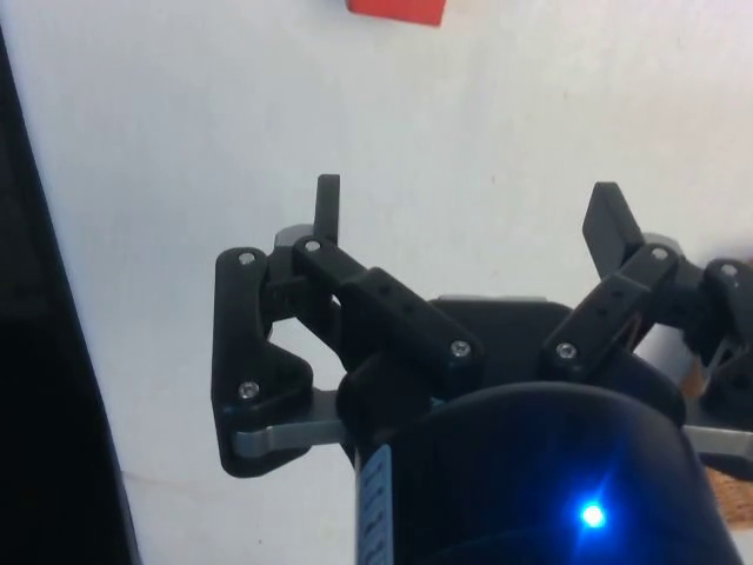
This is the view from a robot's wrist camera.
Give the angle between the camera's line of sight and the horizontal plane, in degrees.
51 degrees
